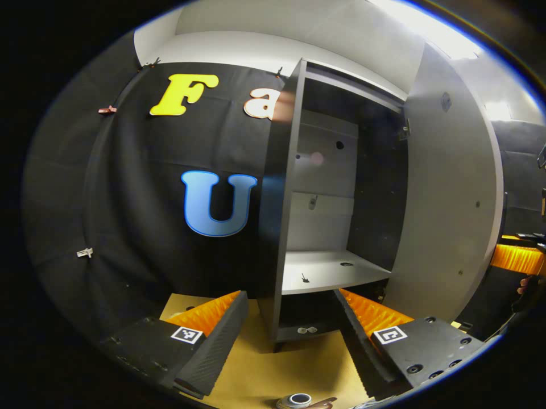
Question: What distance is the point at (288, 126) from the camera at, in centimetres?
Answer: I'd estimate 35.7 centimetres.

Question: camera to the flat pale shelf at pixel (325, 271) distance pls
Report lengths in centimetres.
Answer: Roughly 47.5 centimetres from the viewpoint.

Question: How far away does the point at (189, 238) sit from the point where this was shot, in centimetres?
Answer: Roughly 71.4 centimetres.

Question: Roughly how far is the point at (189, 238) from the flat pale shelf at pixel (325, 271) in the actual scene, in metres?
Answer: 0.566 metres or so.

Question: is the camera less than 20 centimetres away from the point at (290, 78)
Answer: No.

